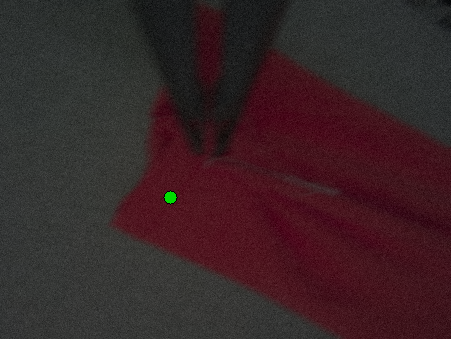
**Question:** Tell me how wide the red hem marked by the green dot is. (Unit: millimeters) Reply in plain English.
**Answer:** Edge to edge, the red hem marked by the green dot spans 19 mm.

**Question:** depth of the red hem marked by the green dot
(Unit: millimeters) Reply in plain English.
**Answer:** The camera is separated from the red hem marked by the green dot by 114 mm.

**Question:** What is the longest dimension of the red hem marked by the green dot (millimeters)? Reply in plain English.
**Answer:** Lengthwise, the red hem marked by the green dot comes in at around 51 mm.

